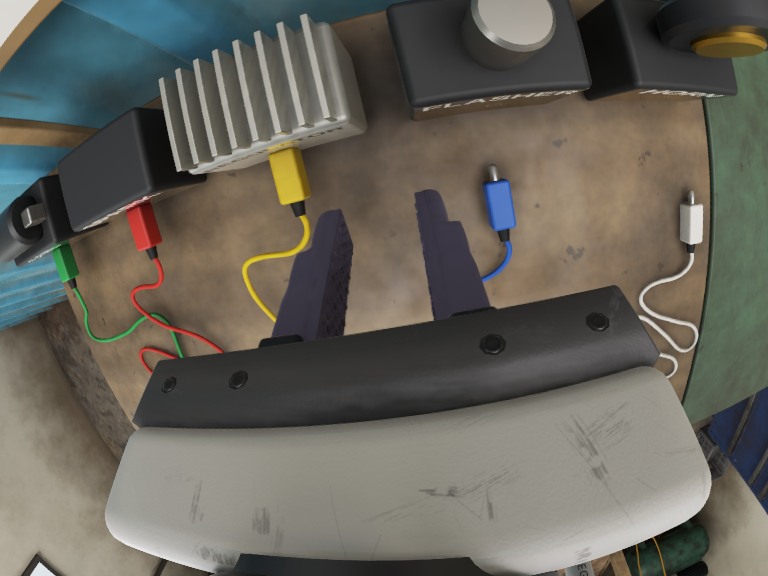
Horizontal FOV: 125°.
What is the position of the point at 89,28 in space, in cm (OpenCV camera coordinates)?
(-18.8, -16.6, 12.3)

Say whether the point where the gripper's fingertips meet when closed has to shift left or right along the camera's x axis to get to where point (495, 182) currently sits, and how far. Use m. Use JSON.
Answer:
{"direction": "right", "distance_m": 0.062}

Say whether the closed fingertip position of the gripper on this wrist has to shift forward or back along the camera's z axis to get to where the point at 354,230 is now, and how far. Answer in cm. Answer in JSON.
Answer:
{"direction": "forward", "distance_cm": 6.0}

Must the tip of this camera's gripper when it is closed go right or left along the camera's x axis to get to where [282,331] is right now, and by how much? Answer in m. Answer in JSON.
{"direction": "left", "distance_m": 0.027}

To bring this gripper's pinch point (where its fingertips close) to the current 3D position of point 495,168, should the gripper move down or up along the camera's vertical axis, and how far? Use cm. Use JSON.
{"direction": "up", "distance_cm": 3.7}

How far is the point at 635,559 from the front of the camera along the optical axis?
1.35 metres

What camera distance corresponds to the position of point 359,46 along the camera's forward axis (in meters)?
0.17

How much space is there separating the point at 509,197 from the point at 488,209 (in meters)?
0.01

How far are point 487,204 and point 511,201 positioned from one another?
1.4 cm

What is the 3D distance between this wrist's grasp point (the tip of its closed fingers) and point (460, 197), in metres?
0.07

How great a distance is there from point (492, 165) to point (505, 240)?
4.4 centimetres

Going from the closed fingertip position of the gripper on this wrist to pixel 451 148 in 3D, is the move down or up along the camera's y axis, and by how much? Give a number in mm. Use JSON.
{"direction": "up", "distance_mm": 50}

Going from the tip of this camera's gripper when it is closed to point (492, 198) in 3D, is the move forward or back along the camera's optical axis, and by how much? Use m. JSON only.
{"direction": "forward", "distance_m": 0.033}

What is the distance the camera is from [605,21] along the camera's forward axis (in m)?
0.11

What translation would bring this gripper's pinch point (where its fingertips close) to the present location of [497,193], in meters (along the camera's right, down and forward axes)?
(0.063, -0.022, 0.032)

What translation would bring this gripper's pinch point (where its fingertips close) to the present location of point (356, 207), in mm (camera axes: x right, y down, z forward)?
(-16, -18, 55)

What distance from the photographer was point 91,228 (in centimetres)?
20.0

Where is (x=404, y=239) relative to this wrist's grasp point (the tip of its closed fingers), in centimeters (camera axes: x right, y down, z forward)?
(1.3, 0.0, 6.0)

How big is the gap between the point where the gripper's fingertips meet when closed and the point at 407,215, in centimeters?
5.8

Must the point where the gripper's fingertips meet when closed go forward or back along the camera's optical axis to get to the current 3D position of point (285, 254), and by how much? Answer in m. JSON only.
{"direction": "forward", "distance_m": 0.043}
